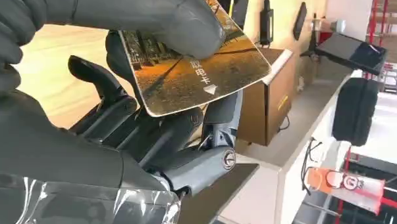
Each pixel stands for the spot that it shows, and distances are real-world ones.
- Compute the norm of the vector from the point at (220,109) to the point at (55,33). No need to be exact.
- Approx. 0.34 m
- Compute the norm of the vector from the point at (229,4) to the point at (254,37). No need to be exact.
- Approx. 0.30 m
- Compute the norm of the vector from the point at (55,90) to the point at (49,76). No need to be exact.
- Approx. 0.02 m
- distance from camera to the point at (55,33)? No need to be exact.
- Approx. 0.38 m
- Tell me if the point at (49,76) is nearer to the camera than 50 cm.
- Yes
